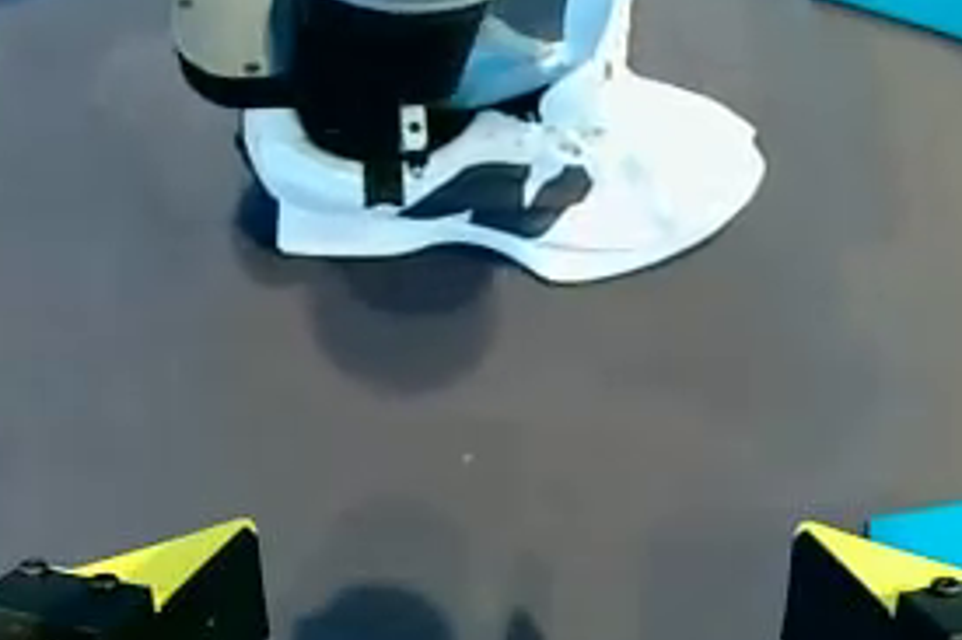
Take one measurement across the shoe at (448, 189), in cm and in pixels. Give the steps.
Physical size ≈ 23.4 cm
Edge pixels: (302, 254), (680, 87)
Apparent size = √((680 - 302)² + (254 - 87)²) = 413 px
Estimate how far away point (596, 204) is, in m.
0.387
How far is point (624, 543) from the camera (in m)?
0.374
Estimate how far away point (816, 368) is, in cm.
42.8
